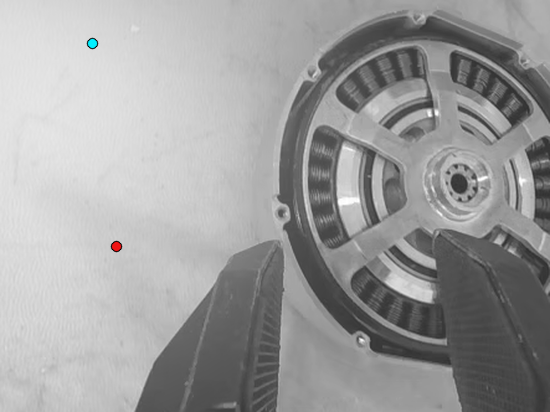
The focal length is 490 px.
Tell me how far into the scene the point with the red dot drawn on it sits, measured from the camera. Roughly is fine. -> Looks like 12 centimeters.
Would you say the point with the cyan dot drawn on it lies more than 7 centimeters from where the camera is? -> yes
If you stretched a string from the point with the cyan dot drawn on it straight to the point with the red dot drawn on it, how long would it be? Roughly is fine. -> Roughly 5 centimeters in a straight line.
